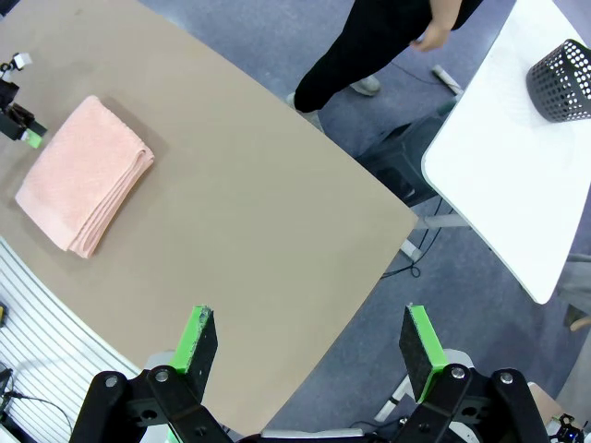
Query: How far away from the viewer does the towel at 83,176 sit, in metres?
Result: About 0.516 m.
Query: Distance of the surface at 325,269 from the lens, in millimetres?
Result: It's about 652 mm away.
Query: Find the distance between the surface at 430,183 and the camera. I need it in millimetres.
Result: Somewhere near 724 mm.
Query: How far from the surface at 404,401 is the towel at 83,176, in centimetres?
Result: approx 187.2 cm
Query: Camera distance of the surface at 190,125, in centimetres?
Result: Approximately 61.3 cm.
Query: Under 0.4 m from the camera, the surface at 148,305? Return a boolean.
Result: false
